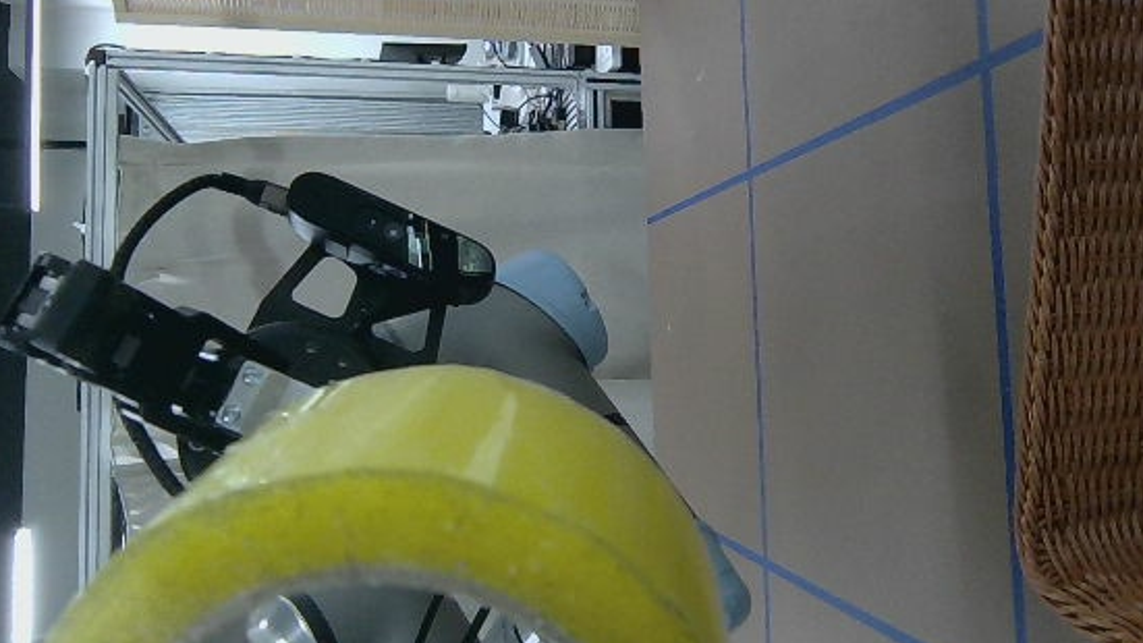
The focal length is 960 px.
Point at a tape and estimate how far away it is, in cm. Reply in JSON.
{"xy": [449, 480], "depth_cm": 10.3}
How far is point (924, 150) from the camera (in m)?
0.69
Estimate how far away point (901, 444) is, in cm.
71.9
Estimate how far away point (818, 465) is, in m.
0.86
